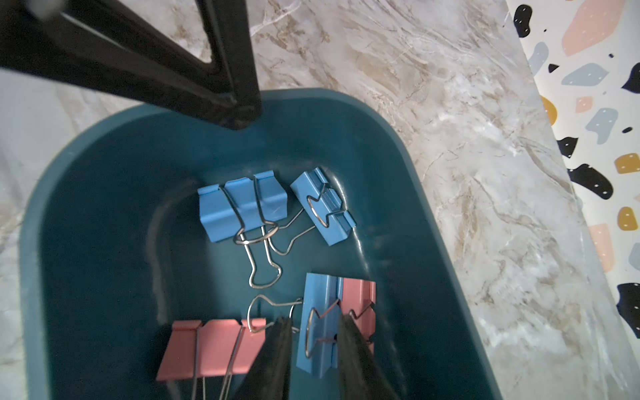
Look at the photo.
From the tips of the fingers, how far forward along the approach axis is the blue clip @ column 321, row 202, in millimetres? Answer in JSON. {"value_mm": 74}
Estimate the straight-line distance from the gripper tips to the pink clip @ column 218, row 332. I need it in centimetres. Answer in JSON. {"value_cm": 6.3}
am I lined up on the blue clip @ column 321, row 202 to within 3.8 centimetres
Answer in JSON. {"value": true}
